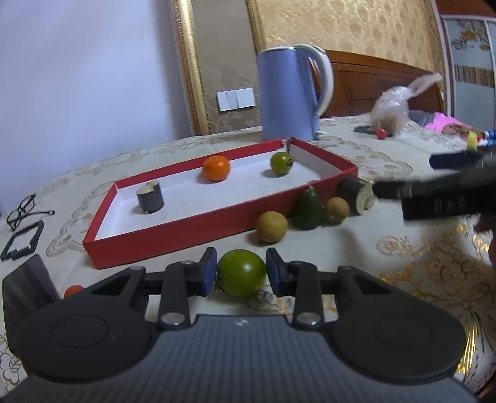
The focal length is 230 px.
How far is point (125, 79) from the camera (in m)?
0.863
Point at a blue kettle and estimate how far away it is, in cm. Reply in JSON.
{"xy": [288, 96], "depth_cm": 48.1}
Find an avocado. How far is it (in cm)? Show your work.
Location: (307, 209)
Edge pixels: (296, 199), (320, 225)
Size in the image = sqrt((320 - 296)**2 + (225 - 199)**2) = 35 px
True size ~ 3.5 cm
Depth = focal length * true size / size in the image = 230 * 3.5 / 35 = 23.0 cm
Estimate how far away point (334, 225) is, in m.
0.215
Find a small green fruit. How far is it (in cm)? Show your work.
Location: (281, 162)
Edge pixels: (281, 151), (281, 176)
Size in the image = 176 - 151 = 25 px
True size ~ 3.7 cm
Depth = focal length * true size / size in the image = 230 * 3.7 / 25 = 34.0 cm
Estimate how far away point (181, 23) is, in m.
0.766
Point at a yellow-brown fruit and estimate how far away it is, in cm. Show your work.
Location: (271, 226)
Edge pixels: (255, 227), (288, 227)
Size in the image = 288 - 255 = 33 px
True size ~ 3.0 cm
Depth = focal length * true size / size in the image = 230 * 3.0 / 33 = 20.9 cm
